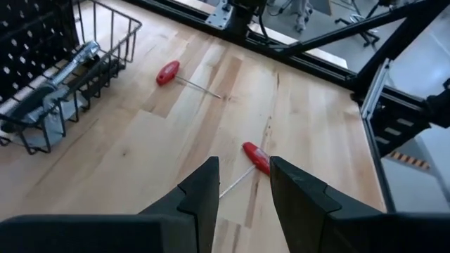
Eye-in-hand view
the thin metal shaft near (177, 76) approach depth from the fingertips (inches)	14.6
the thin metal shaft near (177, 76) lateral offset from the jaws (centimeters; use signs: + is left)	11.0
